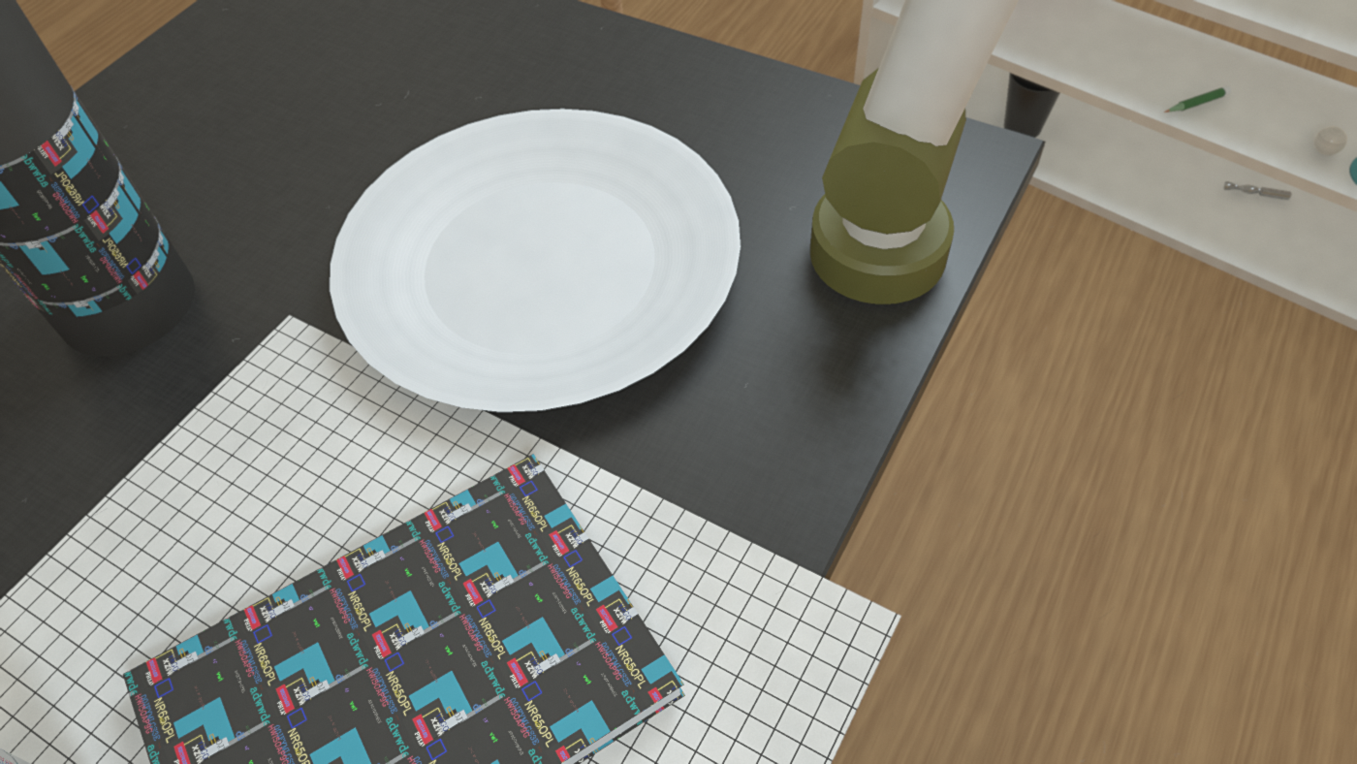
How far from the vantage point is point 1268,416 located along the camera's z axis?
1.305 m

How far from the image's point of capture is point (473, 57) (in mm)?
817

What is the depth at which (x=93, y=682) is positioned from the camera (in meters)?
0.520

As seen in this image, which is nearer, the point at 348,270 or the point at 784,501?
the point at 784,501

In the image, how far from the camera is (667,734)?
0.492 metres

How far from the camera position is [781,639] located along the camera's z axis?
1.699 ft

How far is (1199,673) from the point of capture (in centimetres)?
111.5

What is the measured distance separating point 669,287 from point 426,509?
207mm

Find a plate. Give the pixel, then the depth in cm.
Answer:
(534,260), 67.8 cm

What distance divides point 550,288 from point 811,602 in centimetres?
26.9

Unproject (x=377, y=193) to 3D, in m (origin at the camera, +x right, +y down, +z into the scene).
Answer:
(-0.207, -0.130, 0.698)

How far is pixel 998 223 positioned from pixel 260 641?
1.704 feet

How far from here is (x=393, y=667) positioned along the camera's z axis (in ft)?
1.643

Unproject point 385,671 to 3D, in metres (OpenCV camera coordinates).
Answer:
(-0.144, 0.143, 0.500)

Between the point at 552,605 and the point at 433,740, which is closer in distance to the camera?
the point at 433,740

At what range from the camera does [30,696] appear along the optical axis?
517mm

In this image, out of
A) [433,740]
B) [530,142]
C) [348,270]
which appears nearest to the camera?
[433,740]

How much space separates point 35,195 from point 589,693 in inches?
15.70
